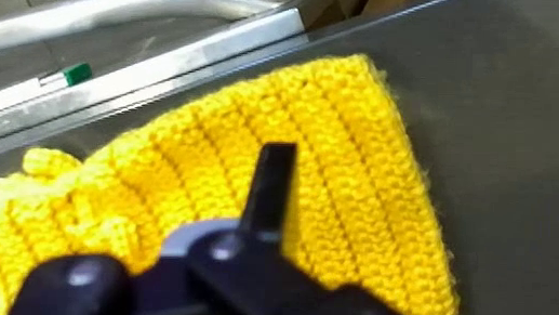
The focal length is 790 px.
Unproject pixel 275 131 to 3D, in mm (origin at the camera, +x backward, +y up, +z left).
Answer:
(-412, 14, 2)

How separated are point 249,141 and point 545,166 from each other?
0.522 feet

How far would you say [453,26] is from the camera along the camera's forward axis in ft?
1.311

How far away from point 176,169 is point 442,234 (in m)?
0.150

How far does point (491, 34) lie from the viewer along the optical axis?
39.7 centimetres

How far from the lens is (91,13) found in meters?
0.536

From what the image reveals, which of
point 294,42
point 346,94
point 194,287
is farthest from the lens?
point 294,42

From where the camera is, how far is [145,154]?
16.57 inches

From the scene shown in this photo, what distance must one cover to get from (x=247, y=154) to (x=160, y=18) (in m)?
0.153

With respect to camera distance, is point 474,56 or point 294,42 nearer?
point 474,56

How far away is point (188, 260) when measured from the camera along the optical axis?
4.60 inches

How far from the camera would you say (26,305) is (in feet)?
0.348

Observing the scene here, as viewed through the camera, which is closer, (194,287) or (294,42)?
(194,287)

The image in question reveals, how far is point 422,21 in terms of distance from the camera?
0.402 m

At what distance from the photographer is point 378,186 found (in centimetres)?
40.9

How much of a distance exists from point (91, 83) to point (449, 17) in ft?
0.726

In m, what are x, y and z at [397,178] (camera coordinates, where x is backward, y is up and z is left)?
(-0.406, -0.010, -0.061)

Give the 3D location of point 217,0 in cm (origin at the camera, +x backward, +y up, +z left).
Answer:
(-51.7, 10.2, 3.9)

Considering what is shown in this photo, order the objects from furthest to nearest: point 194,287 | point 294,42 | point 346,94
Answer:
point 294,42, point 346,94, point 194,287

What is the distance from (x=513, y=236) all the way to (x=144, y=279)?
0.348 meters

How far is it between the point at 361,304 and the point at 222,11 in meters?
0.435

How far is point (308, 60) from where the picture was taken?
1.397ft
